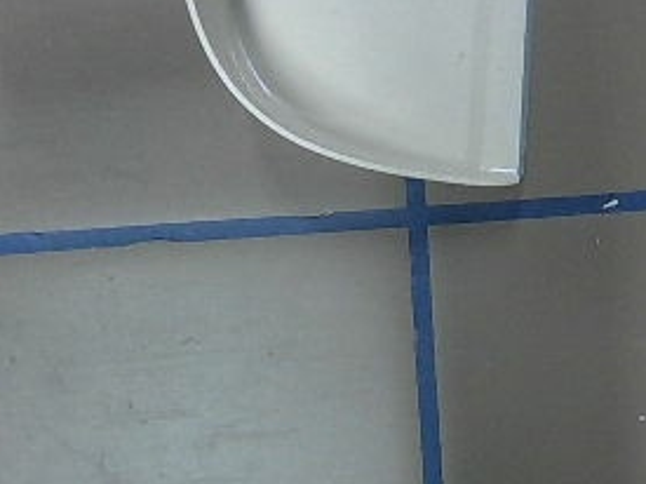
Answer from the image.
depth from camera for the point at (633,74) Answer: ~21.5in.
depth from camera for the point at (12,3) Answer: ~22.0in.
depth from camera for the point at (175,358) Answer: ~21.9in.
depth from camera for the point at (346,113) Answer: ~21.6in.
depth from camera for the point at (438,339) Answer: ~21.7in.
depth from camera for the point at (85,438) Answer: ~22.0in.
